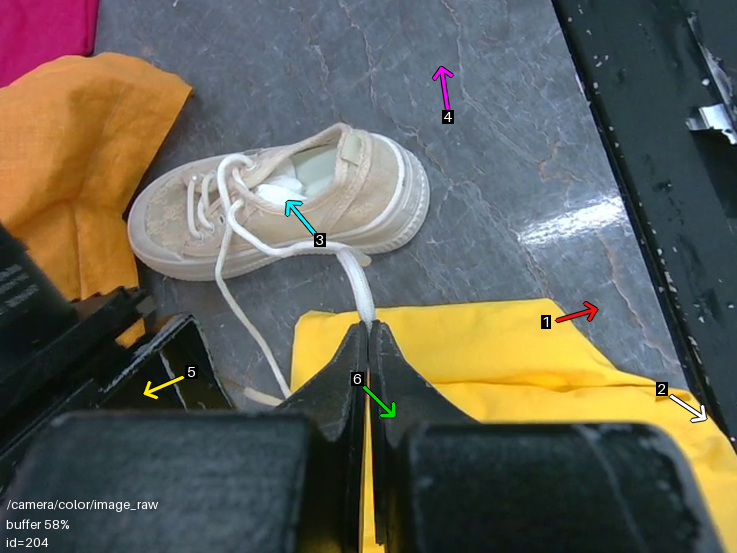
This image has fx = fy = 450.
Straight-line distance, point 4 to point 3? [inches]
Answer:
6.4 inches
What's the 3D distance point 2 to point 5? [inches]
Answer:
10.4 inches
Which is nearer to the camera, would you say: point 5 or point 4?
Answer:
Point 5
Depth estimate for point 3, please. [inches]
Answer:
11.1 inches
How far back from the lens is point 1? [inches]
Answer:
10.9 inches
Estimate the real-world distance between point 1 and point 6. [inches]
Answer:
9.5 inches
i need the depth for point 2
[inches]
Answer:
8.8 inches
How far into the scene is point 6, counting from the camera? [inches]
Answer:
3.1 inches
